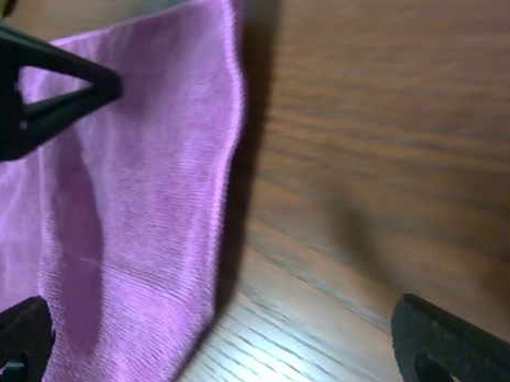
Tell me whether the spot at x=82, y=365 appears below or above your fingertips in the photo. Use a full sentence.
In the photo, the spot at x=82, y=365 is below the fingertips.
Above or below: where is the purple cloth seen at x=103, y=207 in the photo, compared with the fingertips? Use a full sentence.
In the photo, the purple cloth seen at x=103, y=207 is above the fingertips.
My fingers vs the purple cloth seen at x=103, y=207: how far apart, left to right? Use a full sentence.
Lining my fingers up with the purple cloth takes a sideways move of 76 millimeters left.
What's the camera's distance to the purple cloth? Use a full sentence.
Along the camera's viewing axis, the purple cloth is 233 millimeters out.
